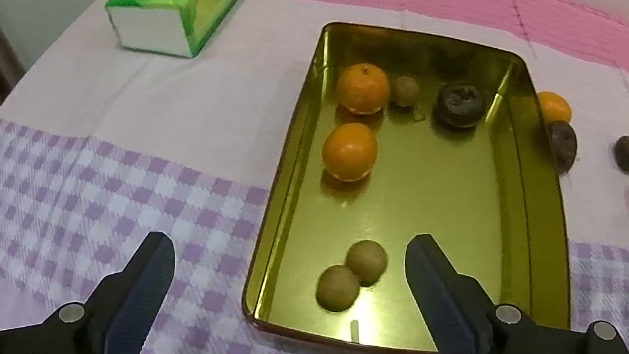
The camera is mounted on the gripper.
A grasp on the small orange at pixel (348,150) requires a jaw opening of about 0.038 m.
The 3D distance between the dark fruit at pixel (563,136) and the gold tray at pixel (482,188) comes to 0.088 m.
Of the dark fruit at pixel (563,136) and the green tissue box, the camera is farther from the green tissue box.
